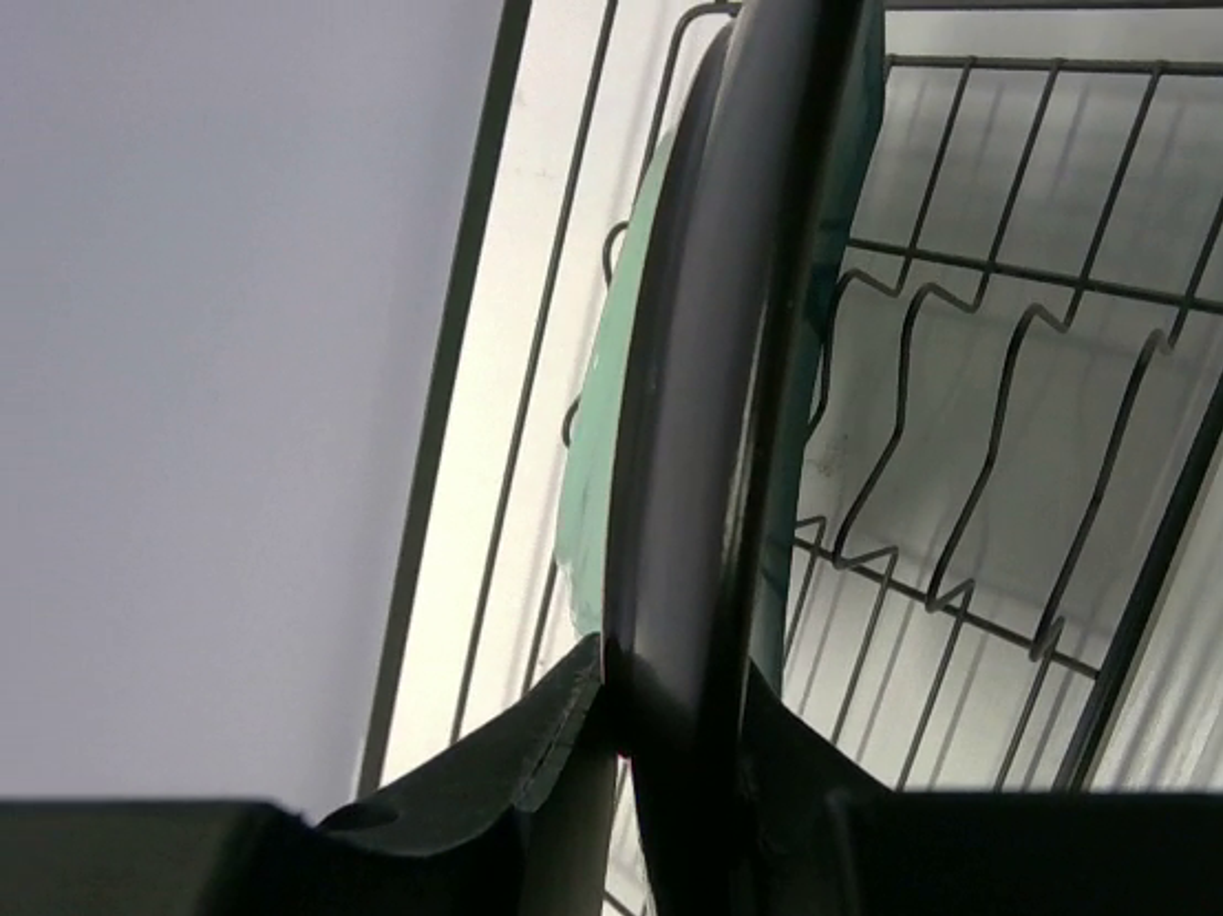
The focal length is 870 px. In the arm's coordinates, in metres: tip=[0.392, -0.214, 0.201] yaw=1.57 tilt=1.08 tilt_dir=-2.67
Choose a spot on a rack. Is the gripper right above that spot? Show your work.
Rack: pixel (1038, 398)
Where the gripper would land: (1036, 605)
Offset right in the image ≈ 0.002 m
Offset up in the image ≈ 0.068 m
Image right, in the arm's axes = (cos(yaw), sin(yaw)) = (cos(1.57), sin(1.57)) = (0.001, 1.000)
Image up, in the arm's axes = (-sin(yaw), cos(yaw)) = (-1.000, 0.001)
Move = offset right · image right + offset up · image up = 0.002 · (0.001, 1.000) + 0.068 · (-1.000, 0.001) = (-0.068, 0.002) m
Goal = tip + move = (0.392, -0.214) + (-0.068, 0.002) = (0.324, -0.212) m
Length of the move = √((-0.068)² + 0.002²) = 0.068 m
Lined up (within 0.02 m)? 0.068 ≥ 0.02, so no
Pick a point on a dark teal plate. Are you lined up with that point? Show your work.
Dark teal plate: pixel (707, 398)
Where the gripper would land: (1036, 605)
Offset right in the image ≈ 0.042 m (measured parallel to the ground, though from here the point appears left of the landing spot)
Offset up in the image ≈ 0.031 m
Image right, in the arm's axes = (cos(yaw), sin(yaw)) = (cos(1.57), sin(1.57)) = (0.001, 1.000)
Image up, in the arm's axes = (-sin(yaw), cos(yaw)) = (-1.000, 0.001)
Move = offset right · image right + offset up · image up = 0.042 · (0.001, 1.000) + 0.031 · (-1.000, 0.001) = (-0.031, 0.042) m
Goal = tip + move = (0.392, -0.214) + (-0.031, 0.042) = (0.361, -0.172) m
Length of the move = √((-0.031)² + 0.042²) = 0.052 m
Lined up (within 0.02 m)? 0.052 ≥ 0.02, so no
